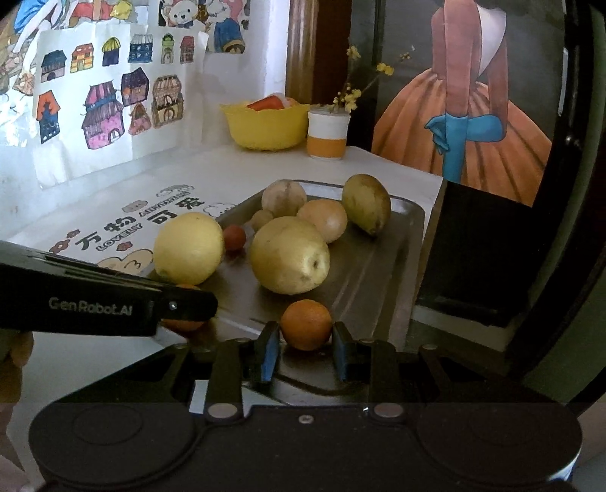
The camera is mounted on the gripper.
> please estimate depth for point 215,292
The camera is 212 millimeters from point 215,292.
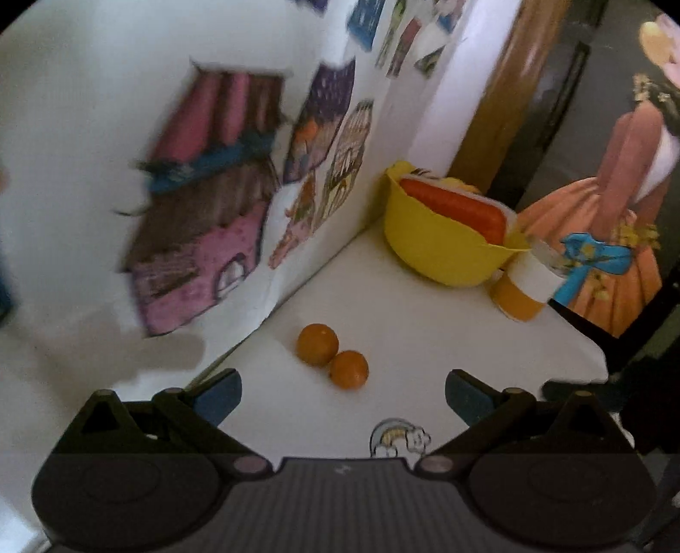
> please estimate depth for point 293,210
The camera is 170 millimeters from point 293,210.
